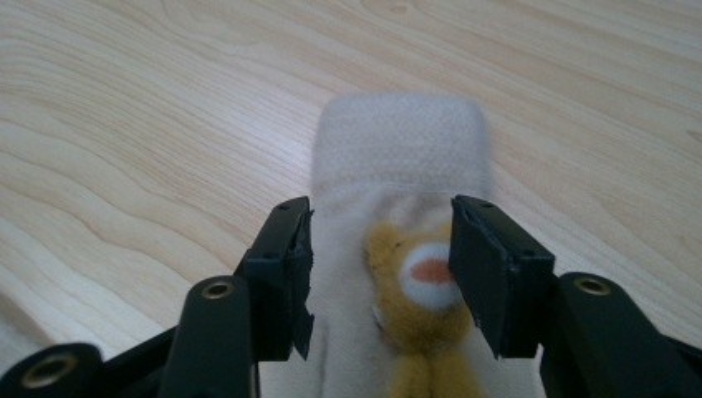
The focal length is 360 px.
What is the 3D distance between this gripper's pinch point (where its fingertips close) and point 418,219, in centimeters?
3.5

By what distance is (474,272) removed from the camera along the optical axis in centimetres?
8.5

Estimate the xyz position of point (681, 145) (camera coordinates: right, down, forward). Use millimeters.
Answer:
(153, -25, 164)

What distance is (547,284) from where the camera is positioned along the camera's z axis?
0.07 m

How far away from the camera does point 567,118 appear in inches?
6.79

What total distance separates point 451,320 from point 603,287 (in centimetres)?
4.8

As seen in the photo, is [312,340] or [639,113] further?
[639,113]

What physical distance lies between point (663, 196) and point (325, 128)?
15.2cm

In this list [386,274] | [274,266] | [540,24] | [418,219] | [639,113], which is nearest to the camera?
[274,266]

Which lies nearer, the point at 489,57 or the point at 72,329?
the point at 72,329

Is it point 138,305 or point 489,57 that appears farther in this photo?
point 489,57

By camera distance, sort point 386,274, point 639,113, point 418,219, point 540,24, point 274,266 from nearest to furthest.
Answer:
point 274,266, point 386,274, point 418,219, point 639,113, point 540,24

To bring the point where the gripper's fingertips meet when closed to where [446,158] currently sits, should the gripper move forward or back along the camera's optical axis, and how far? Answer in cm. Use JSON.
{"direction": "forward", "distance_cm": 4.2}

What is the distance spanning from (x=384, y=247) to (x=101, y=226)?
0.12m

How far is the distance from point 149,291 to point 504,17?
0.23m

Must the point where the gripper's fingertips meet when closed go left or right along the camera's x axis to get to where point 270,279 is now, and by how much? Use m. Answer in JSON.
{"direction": "left", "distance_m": 0.025}

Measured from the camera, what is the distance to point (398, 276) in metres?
0.12

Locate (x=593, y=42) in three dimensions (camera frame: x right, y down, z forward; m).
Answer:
(0.132, -0.085, 0.192)

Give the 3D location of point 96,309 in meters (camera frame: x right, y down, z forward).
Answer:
(-0.100, 0.043, 0.141)

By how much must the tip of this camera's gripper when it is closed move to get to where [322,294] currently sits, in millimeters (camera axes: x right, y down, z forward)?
(-19, 26, 17)

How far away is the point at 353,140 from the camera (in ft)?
0.54

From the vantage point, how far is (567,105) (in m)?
0.18

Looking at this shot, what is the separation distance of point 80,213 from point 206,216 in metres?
0.06

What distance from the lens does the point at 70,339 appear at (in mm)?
137

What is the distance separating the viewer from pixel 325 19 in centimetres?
20.7

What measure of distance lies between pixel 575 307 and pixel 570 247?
10.0 centimetres

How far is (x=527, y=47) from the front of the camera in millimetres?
193
